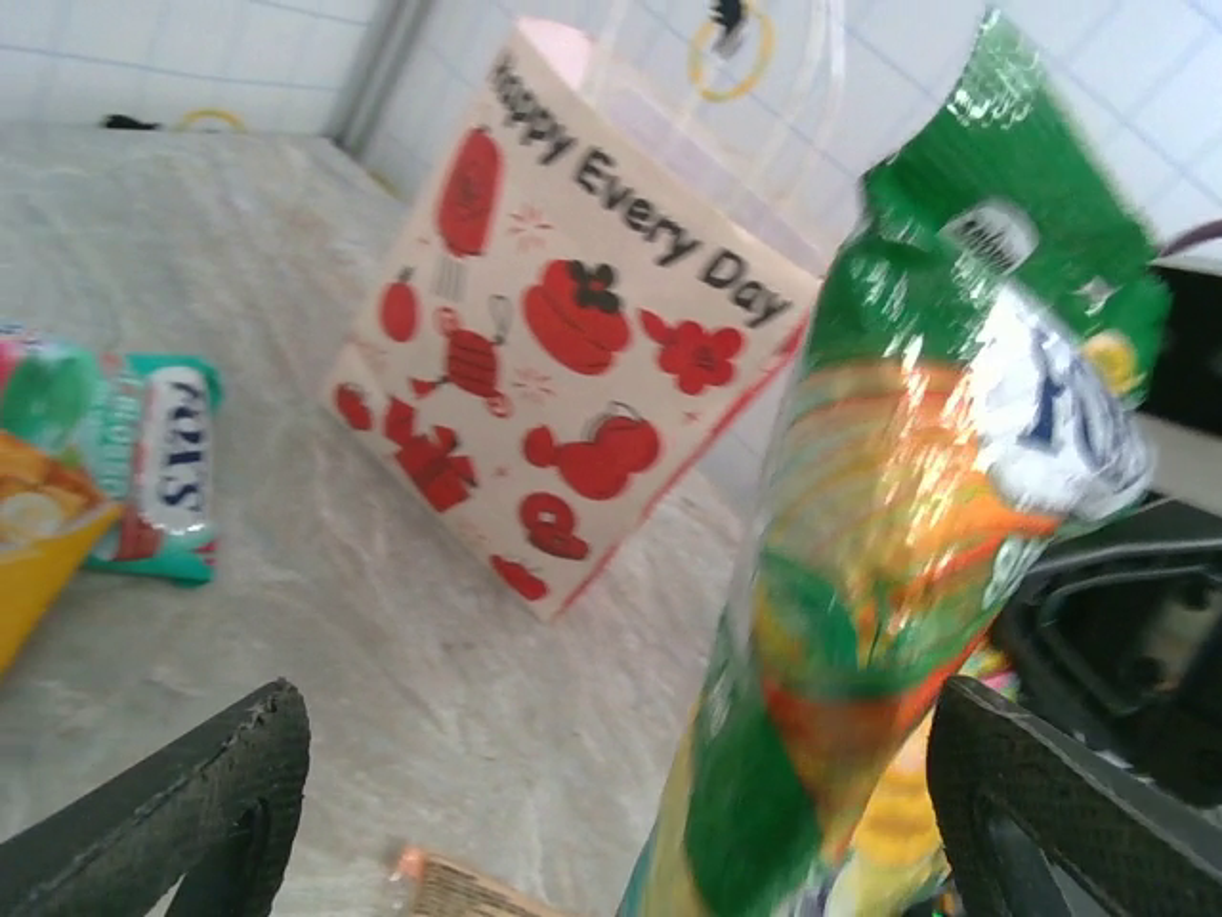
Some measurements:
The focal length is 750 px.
- Would you say the paper bag @ (569,323) is wider than 0.5 m? (Y/N)
- N.
- Roughly how far is the green packet @ (125,419) from the yellow-orange chip packet @ (52,511) in the actual scene? Reply in plain English.
- Straight line: 0.059 m.
